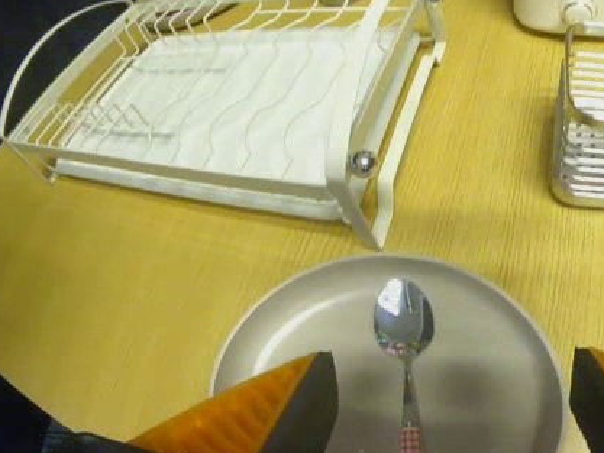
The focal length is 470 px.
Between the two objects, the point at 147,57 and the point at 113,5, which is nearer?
the point at 147,57

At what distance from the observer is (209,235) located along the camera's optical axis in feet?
1.195

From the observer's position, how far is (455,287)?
25.6 cm

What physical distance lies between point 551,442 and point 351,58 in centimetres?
25.0

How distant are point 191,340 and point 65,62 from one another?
2.867 ft

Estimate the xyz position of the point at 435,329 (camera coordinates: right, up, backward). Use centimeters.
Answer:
(7.2, -6.8, -25.7)

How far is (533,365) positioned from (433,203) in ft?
0.471

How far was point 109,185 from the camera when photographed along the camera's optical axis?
445 millimetres

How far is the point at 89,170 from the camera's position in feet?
1.434

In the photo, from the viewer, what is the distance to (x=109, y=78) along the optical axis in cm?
56.1

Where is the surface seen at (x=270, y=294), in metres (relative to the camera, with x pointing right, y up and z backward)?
(-0.021, -0.047, -0.288)

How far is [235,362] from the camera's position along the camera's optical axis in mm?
283

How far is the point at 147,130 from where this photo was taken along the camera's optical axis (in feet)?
1.519

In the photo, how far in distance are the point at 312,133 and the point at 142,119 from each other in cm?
21.6

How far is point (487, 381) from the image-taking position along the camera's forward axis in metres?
0.231

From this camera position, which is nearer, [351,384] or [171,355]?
[351,384]

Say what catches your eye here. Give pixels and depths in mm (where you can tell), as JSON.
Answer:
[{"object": "spoon", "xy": [404, 346]}, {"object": "white dish rack", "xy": [241, 96], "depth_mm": 437}, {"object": "grey plate", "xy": [481, 369], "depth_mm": 235}]

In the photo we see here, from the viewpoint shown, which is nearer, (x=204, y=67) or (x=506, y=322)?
(x=506, y=322)
